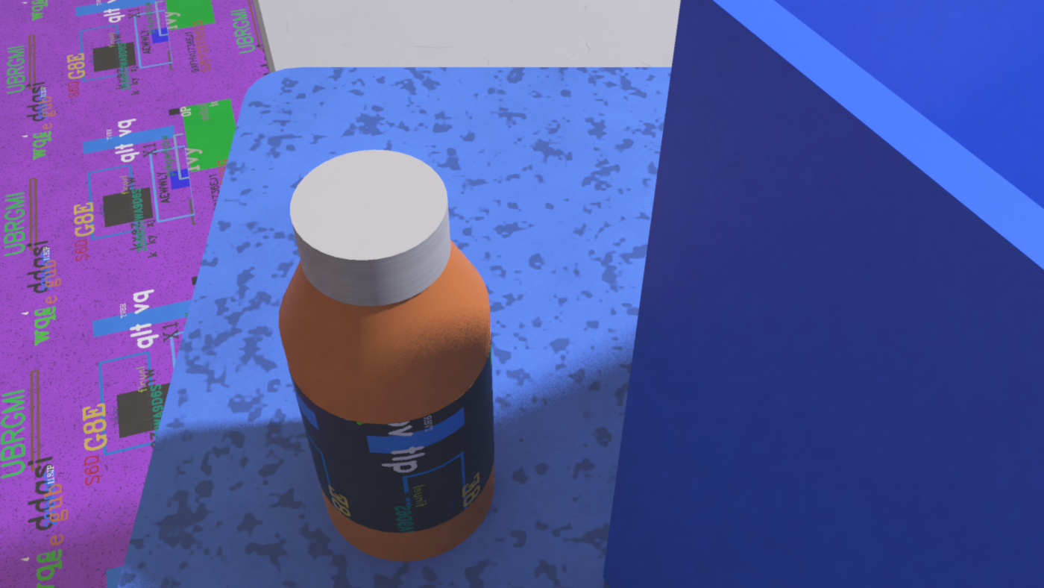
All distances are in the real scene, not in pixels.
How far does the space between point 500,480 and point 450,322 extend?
0.082 meters

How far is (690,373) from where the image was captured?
0.589 feet

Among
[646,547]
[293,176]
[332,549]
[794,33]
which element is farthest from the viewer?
[293,176]

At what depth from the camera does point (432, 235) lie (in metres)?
0.199

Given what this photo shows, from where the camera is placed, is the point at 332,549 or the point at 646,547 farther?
the point at 332,549

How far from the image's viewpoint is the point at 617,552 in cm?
24.9

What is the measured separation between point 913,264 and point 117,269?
140.6 cm

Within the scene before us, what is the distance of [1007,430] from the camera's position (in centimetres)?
11.7

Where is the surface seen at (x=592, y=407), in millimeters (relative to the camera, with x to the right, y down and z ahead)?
(20, 32, 299)

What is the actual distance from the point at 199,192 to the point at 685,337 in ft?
4.640

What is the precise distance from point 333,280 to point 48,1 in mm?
1835

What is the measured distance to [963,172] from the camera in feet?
0.370

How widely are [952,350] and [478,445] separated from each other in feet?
0.470

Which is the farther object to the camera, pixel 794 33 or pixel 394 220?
pixel 394 220

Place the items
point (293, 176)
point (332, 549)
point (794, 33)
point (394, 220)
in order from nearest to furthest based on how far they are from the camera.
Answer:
point (794, 33)
point (394, 220)
point (332, 549)
point (293, 176)

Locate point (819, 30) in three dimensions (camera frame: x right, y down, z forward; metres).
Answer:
(0.041, -0.037, 0.149)

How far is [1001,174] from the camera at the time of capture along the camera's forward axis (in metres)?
0.213

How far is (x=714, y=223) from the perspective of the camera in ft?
0.505

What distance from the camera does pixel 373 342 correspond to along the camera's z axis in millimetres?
209

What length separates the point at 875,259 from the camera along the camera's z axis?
0.126m

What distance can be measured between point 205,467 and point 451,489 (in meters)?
0.077

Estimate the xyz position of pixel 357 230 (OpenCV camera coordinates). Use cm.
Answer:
(-3.1, -1.2, 19.9)
